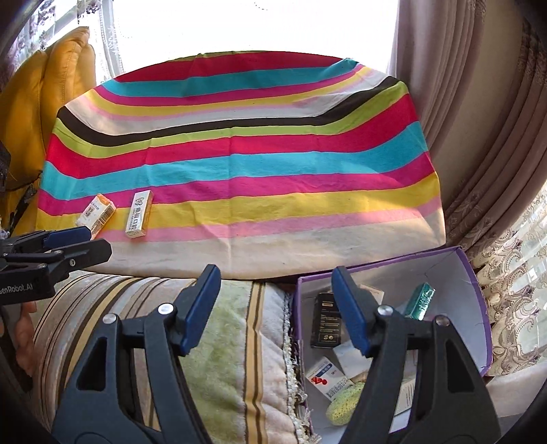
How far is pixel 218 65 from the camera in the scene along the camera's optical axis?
503 mm

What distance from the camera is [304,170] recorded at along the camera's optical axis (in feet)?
1.139

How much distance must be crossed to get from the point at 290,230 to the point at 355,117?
1.050 ft

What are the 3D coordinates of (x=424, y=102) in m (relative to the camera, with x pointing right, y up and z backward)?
(0.328, 0.244, -0.333)

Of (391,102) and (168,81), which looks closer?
(391,102)

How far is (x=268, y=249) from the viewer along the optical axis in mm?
255

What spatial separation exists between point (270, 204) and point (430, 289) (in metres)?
0.289

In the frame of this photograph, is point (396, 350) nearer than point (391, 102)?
Yes

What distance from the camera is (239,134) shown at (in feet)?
1.358

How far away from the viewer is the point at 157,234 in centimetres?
25.8

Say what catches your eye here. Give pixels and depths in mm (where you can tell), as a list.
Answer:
- striped cushion [239,342]: 145 mm
- purple box [456,285]

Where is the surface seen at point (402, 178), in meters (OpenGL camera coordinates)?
(0.235, 0.064, -0.342)

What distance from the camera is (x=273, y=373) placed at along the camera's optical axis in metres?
0.132

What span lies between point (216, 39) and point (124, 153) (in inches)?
18.10

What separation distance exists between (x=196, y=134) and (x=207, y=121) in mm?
61

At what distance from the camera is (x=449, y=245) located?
2.495 ft

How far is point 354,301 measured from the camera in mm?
83

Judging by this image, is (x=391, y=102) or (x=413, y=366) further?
(x=391, y=102)
